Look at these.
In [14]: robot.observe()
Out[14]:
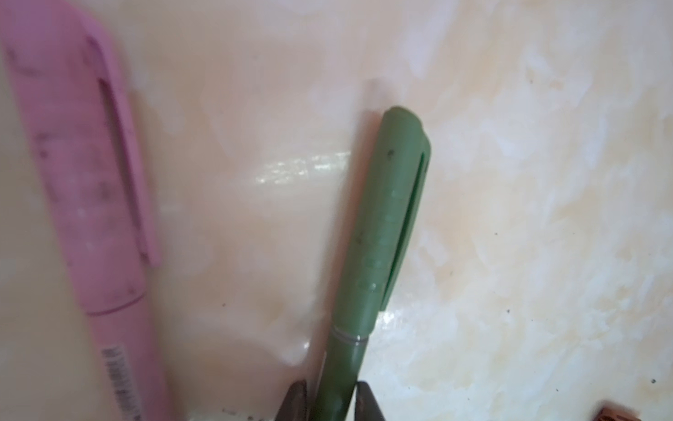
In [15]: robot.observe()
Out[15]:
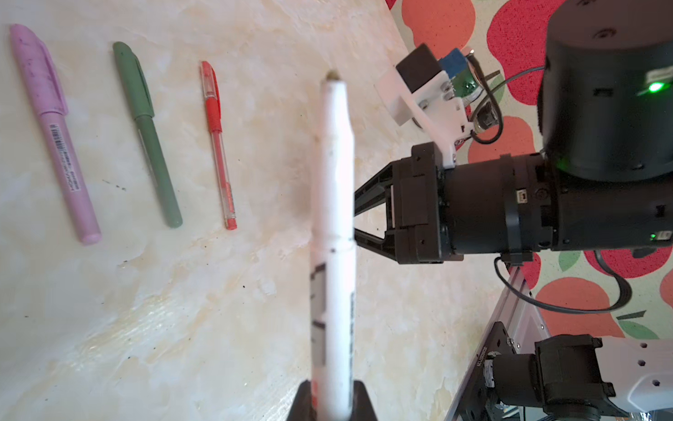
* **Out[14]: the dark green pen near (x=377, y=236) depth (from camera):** 3 in
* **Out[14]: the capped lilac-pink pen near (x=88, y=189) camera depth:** 2 in
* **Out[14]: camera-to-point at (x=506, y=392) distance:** 5 in
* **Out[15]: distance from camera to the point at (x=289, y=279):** 11 in
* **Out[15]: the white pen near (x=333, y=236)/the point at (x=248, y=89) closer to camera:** The white pen near (x=333, y=236)
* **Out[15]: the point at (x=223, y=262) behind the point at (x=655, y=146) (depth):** 5 in
